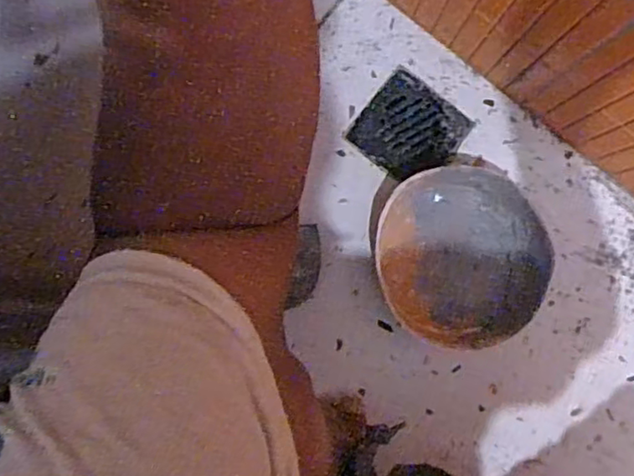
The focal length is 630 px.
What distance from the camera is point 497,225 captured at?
704 millimetres

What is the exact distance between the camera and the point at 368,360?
709mm

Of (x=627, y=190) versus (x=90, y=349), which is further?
(x=627, y=190)

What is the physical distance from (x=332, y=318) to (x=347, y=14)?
0.349 metres

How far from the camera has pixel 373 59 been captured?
72.8 cm

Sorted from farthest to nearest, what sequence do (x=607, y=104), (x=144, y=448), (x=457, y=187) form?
(x=457, y=187) > (x=607, y=104) > (x=144, y=448)

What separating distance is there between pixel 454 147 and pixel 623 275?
9.70 inches

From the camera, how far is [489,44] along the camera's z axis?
669 mm

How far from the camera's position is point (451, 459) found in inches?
27.80

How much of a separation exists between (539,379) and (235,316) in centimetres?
56.7

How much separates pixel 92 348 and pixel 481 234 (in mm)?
557

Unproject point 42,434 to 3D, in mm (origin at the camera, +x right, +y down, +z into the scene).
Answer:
(-87, 62, 204)

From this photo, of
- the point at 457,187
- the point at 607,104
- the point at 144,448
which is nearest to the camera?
the point at 144,448

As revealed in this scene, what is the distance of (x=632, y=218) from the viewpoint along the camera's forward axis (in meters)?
0.721

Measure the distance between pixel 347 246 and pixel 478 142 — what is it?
0.198m

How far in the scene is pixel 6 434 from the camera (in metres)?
0.211

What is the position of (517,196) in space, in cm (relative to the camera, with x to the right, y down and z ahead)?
(22.3, -4.6, 69.5)

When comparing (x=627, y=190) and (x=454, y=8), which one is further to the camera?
(x=627, y=190)

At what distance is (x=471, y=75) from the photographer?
0.727m

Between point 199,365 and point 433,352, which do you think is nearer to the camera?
point 199,365

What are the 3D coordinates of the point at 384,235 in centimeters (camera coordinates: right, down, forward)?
(7.5, -0.2, 69.6)

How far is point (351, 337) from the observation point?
2.315 feet

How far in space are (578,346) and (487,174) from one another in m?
0.226
